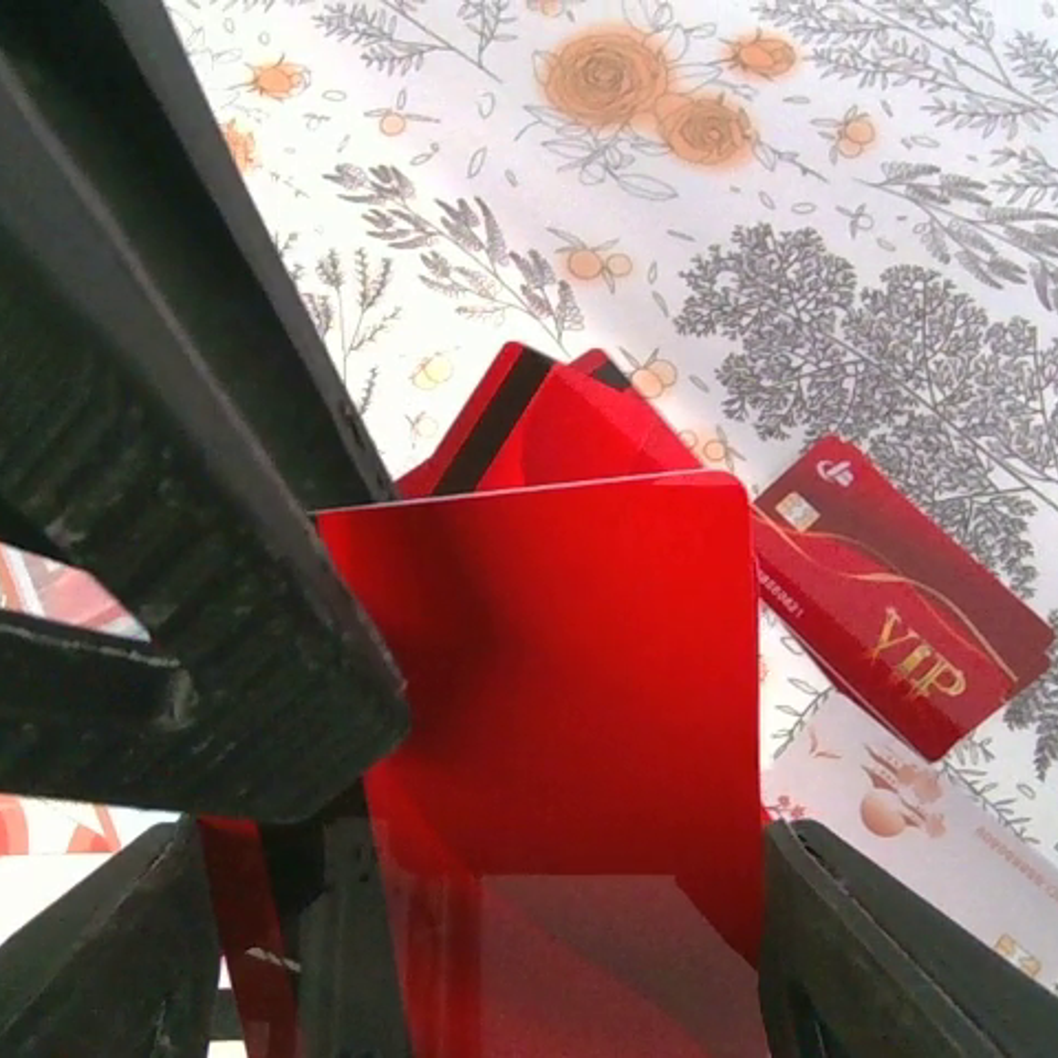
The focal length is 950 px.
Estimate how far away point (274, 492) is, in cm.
5.7
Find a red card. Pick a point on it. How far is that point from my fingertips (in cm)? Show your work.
Where the fingertips would meet: at (497, 874), depth ≈ 9.5 cm
Red card: at (554, 600), depth ≈ 8.2 cm
Forward = object depth - fingertip depth = 8.2 - 9.5 = -1.3 cm
Right of the fingertips ≈ 0.5 cm
Down from the fingertips ≈ -2.8 cm
Distance = sqrt(forward^2 + right^2 + down^2) = sqrt((-1.3)^2 + 0.5^2 + (-2.8)^2) = 3.1 cm
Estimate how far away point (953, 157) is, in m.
0.316
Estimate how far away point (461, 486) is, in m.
0.285
